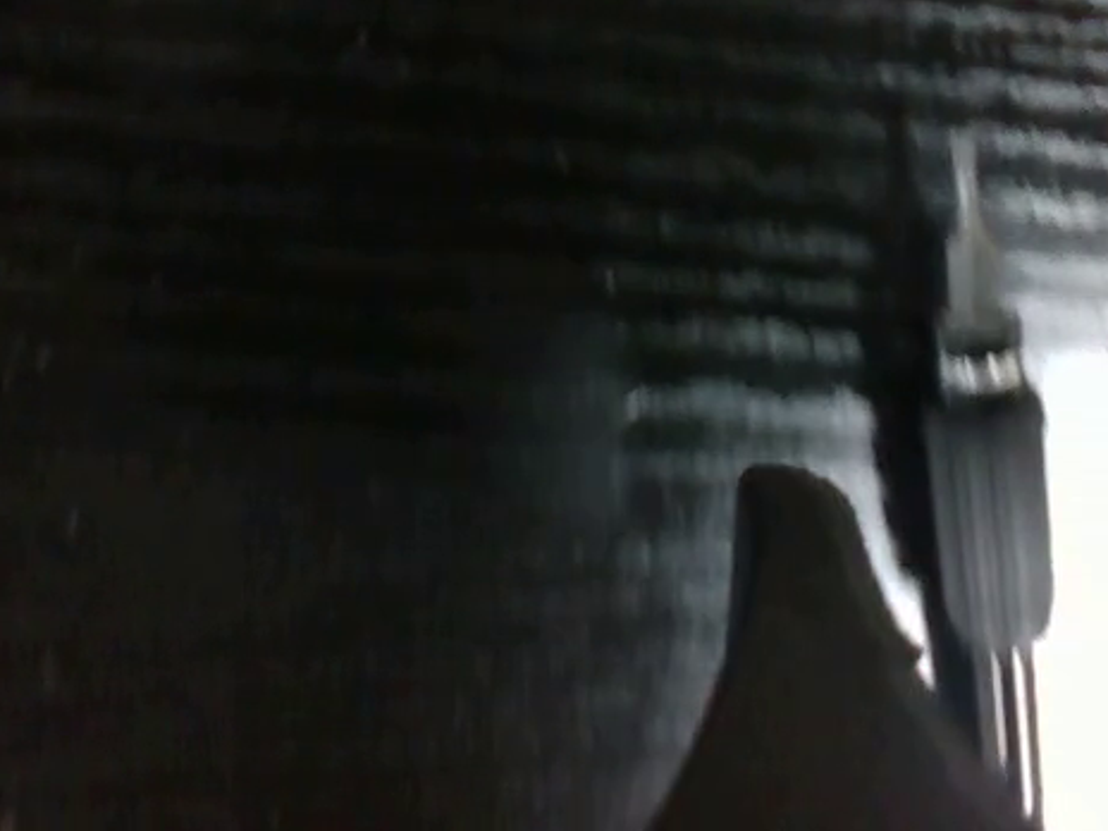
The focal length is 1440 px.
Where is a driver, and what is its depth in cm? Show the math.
Pixel: (985, 452)
Edge pixels: (927, 476), (1043, 470)
Size in the image = sqrt((1043 - 927)^2 + (476 - 470)^2) = 116 px
Actual size ≈ 1.0 cm
Distance = focal length * actual size / size in the image = 1440 * 1.0 / 116 = 12.4 cm
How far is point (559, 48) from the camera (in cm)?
12.8
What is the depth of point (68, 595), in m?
0.13
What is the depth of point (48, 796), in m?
0.13
